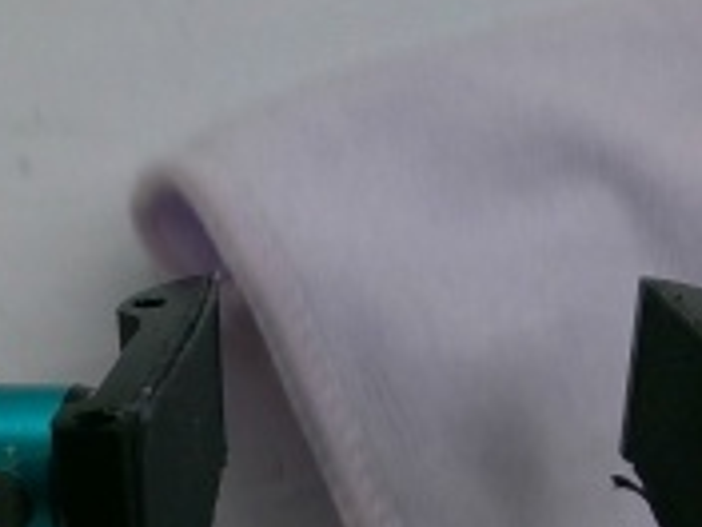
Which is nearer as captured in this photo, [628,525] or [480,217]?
[628,525]

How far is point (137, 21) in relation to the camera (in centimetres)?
17.7

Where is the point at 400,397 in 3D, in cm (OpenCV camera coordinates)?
(0.7, 1.9, 12.1)

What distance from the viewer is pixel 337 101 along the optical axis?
16.6 centimetres

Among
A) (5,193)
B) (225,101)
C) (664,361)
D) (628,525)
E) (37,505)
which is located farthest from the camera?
(225,101)

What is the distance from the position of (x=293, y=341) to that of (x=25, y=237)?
2.25 inches

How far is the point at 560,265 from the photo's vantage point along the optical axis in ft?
0.521

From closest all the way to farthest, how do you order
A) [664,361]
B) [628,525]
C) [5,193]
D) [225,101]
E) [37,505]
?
[37,505] → [664,361] → [628,525] → [5,193] → [225,101]

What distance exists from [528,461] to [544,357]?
2.2 centimetres

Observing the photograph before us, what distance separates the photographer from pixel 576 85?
0.183m

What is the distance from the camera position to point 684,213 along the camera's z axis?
0.568 ft

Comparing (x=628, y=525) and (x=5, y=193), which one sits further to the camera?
(x=5, y=193)

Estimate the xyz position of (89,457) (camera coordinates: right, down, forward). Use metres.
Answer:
(-0.021, 0.016, 0.069)

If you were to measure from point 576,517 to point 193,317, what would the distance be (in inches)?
2.44

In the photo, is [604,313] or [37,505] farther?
[604,313]

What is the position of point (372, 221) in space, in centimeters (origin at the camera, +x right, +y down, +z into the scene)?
(0.4, -0.7, 14.6)

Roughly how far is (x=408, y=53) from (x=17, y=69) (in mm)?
78

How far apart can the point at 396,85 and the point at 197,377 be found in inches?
3.85

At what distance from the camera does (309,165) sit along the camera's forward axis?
15.0 cm

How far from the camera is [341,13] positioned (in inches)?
7.49

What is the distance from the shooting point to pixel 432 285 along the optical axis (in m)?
0.142

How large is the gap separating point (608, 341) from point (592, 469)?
2.9cm

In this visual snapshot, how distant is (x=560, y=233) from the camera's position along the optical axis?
6.45 inches
